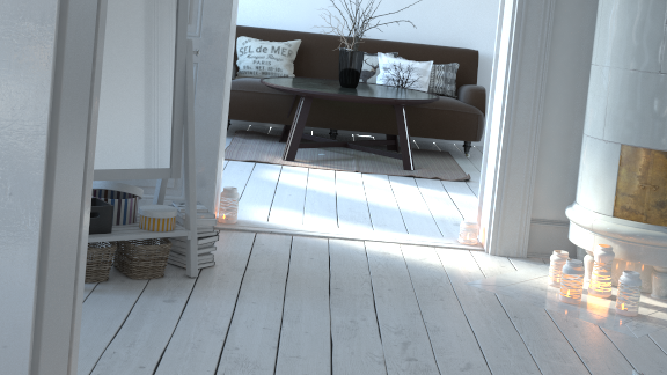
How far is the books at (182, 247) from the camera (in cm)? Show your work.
Endpoints: (170, 245), (216, 249)
Physical size ~ 18.5 cm
Apparent size = sqrt((216 - 170)**2 + (249 - 245)**2) = 46 px
Focal length ~ 1030 px
Distance = focal length * physical size / apparent size = 1030 * 18.5 / 46 = 414.2 cm
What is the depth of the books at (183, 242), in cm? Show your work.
Endpoints: (170, 241), (218, 240)
Physical size ~ 19.2 cm
Apparent size = sqrt((218 - 170)**2 + (241 - 240)**2) = 48 px
Distance = focal length * physical size / apparent size = 1030 * 19.2 / 48 = 412.0 cm
